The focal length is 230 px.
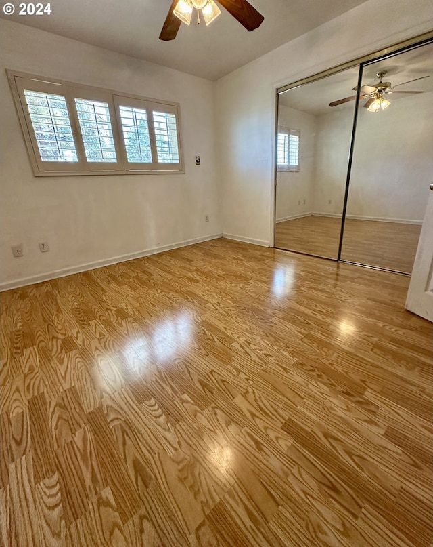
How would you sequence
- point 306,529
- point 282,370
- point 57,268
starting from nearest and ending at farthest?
point 306,529
point 282,370
point 57,268

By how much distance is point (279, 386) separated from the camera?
1.12 metres

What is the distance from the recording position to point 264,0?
1.87 m

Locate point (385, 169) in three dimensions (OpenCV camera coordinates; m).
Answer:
(3.07, -1.88, 4.09)

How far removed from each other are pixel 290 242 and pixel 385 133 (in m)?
2.73

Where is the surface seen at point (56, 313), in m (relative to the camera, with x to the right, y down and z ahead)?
(-1.32, 0.33, 1.87)

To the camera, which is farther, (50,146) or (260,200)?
(260,200)

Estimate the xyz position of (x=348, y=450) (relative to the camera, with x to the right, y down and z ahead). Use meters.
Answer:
(0.49, 0.66, 0.84)

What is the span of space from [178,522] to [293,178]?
13.7 ft

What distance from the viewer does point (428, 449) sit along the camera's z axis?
83cm

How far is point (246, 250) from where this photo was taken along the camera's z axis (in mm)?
3318

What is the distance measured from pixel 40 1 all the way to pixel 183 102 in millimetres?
1681

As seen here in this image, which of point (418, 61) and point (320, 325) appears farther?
point (418, 61)

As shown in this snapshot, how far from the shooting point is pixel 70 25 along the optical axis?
205cm

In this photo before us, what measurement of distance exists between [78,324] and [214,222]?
2.82 metres

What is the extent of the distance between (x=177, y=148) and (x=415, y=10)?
2.59 meters

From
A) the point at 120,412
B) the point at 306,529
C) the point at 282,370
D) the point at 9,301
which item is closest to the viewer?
the point at 306,529

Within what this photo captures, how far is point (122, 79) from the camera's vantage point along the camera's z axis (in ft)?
8.59

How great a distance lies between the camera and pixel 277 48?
8.61ft

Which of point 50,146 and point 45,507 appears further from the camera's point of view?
point 50,146

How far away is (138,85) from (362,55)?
2.42 metres

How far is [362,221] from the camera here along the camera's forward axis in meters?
4.40

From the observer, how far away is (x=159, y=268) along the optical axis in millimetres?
2768
